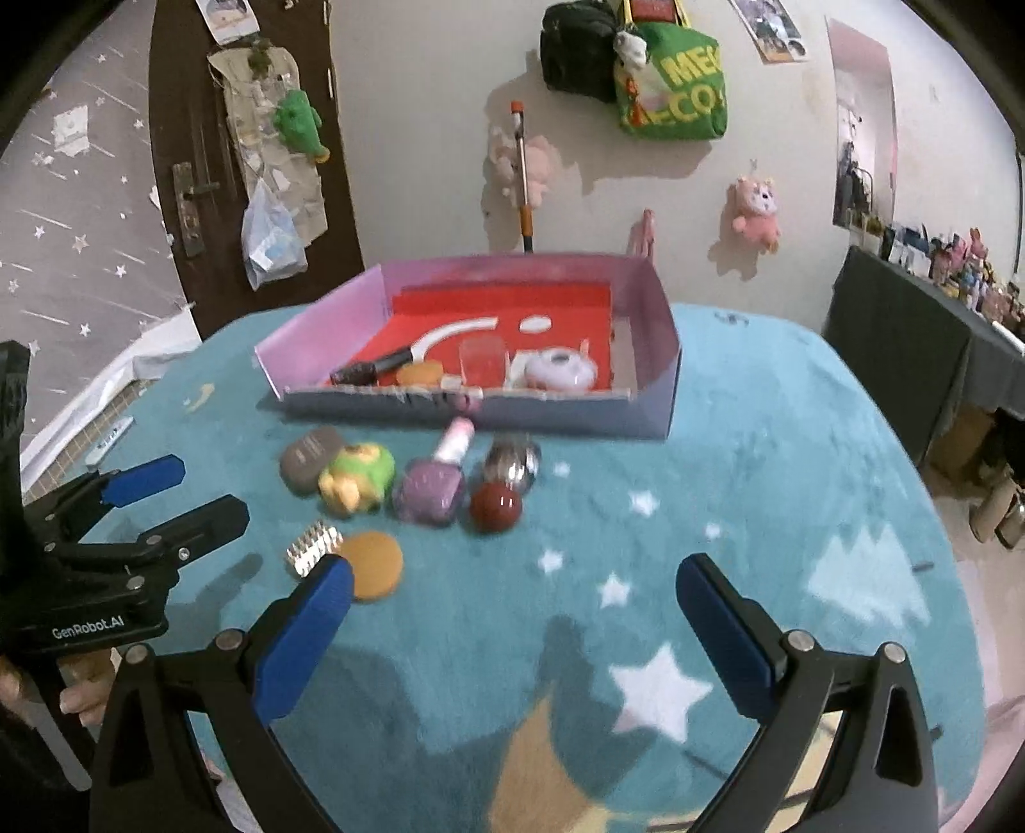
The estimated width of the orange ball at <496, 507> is 2.6 cm.
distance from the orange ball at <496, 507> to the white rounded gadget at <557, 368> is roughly 12.2 cm
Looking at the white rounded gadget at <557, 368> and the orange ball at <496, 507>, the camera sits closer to the orange ball.
